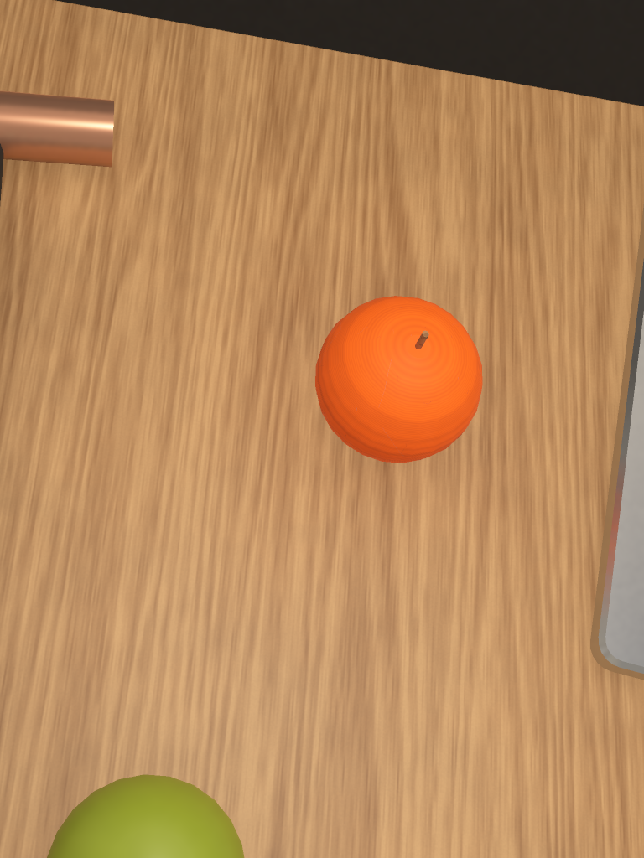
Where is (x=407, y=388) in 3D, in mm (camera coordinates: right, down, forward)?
(31, -14, 429)

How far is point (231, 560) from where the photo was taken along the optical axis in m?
0.45

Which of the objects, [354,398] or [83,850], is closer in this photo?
[83,850]

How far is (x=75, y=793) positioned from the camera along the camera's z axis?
1.348 feet

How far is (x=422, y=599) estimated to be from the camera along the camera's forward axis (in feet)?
1.51

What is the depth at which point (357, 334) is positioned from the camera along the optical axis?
43.8 cm

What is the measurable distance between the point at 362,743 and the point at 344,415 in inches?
4.67

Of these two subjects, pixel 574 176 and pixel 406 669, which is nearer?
pixel 406 669

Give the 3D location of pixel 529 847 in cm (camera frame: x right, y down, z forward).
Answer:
(7.4, 15.0, 43.2)

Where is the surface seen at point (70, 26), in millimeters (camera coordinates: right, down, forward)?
(-110, -175, 527)

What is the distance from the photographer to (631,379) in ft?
1.64

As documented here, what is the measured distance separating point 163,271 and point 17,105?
0.09 m

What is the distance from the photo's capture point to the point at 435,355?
433mm

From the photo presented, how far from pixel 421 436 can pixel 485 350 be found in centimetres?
8.3

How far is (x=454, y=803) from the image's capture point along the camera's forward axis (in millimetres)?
433

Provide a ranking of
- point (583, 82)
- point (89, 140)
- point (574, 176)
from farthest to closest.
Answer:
point (583, 82)
point (574, 176)
point (89, 140)

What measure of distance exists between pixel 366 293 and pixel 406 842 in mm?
217

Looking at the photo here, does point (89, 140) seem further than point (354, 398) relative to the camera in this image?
Yes

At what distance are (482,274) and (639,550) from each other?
0.442ft

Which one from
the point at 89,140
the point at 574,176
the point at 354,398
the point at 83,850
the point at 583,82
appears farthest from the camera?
the point at 583,82

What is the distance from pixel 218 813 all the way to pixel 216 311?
0.661 ft

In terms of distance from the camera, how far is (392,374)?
0.43m

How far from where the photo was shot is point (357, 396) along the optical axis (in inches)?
17.06
